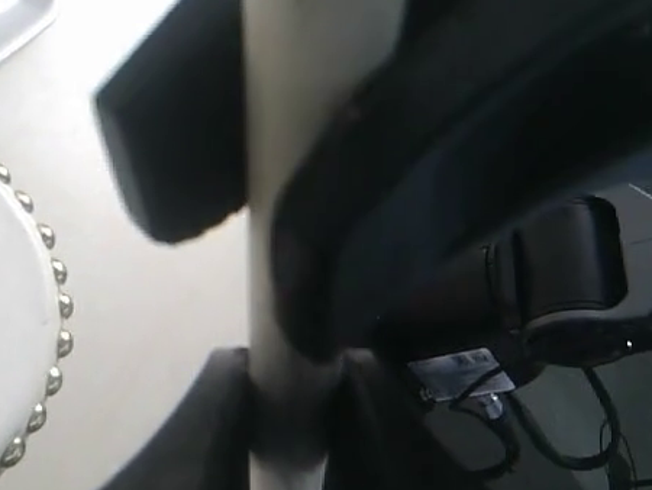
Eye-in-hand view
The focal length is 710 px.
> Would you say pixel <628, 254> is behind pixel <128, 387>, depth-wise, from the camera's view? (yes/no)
yes
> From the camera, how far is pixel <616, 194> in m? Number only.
0.444
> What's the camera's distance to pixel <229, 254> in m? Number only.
0.435
